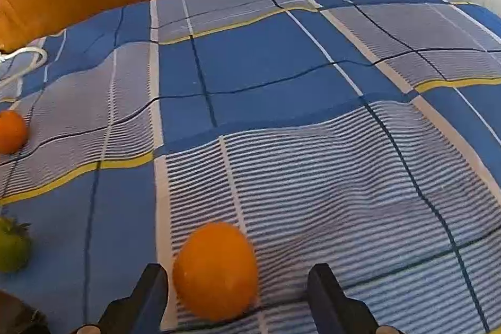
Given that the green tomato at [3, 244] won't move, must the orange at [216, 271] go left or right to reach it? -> Left
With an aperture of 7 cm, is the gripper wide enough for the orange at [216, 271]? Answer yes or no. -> Yes
